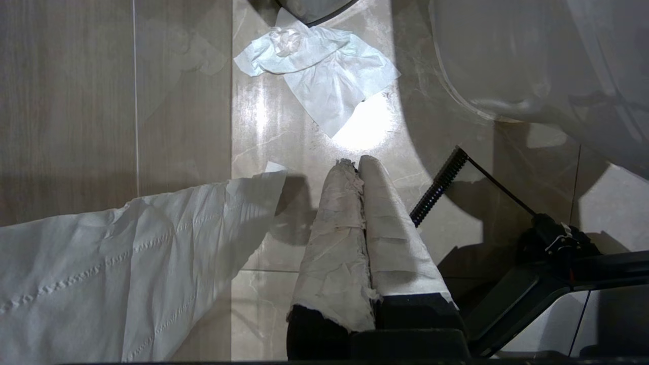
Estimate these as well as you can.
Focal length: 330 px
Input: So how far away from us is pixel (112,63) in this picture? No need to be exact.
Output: 266 millimetres.
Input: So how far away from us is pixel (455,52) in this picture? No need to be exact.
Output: 489 millimetres.
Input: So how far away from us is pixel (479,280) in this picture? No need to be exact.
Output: 599 millimetres.
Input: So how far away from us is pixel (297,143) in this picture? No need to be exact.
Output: 567 millimetres.
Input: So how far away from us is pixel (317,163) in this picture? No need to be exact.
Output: 570 millimetres.
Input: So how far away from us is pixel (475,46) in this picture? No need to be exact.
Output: 431 millimetres.
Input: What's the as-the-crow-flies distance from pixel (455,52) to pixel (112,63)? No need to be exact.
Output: 443 millimetres.
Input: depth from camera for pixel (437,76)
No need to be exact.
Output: 553 millimetres.
